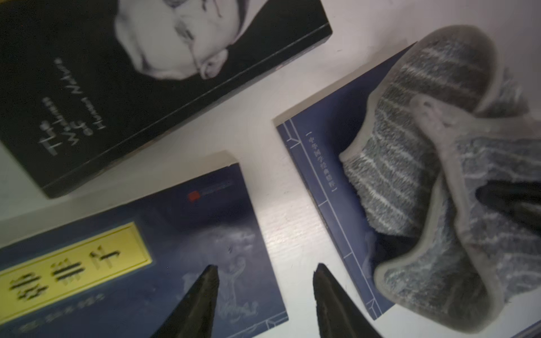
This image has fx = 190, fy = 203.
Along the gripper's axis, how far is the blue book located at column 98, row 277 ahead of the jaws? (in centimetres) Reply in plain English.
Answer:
The along-axis distance from the fingertips to the blue book located at column 98, row 277 works out to 1.8 centimetres.
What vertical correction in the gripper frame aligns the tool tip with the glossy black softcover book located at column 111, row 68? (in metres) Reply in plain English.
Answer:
The TCP, moving up or down in the end effector's frame to center on the glossy black softcover book located at column 111, row 68, needs to go 0.086 metres up.
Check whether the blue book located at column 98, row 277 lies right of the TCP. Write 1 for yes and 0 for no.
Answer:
0
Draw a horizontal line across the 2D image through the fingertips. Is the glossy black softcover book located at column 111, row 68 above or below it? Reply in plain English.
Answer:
In the 2D image, the glossy black softcover book located at column 111, row 68 is above the fingertips.
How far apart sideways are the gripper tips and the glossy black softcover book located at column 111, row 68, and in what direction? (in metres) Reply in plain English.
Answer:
Seen from the wrist camera, the glossy black softcover book located at column 111, row 68 is offset from the fingertips by 0.093 metres left.
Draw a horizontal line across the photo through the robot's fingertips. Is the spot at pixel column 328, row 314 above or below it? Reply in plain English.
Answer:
The spot at pixel column 328, row 314 appears below the robot's fingertips in the photo.
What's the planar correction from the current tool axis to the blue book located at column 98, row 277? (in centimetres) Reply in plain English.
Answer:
To center the blue book located at column 98, row 277 on the tool axis, the gripper moves 11.2 centimetres left and 2.9 centimetres down.
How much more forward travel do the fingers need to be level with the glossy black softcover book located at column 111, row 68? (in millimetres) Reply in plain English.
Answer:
Depth-wise, along the approach, the glossy black softcover book located at column 111, row 68 lies in front of the fingers by 63 millimetres.
